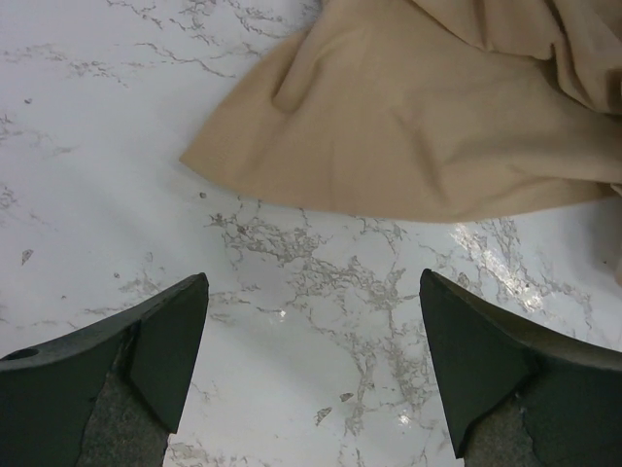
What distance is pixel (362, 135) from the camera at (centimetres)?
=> 25.8 centimetres
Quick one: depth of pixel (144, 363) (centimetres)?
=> 9.6 centimetres
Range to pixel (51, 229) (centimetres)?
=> 25.5 centimetres
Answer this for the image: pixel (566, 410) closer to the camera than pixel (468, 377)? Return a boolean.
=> True
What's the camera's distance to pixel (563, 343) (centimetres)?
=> 8.3 centimetres
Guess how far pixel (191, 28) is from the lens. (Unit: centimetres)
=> 25.4 centimetres
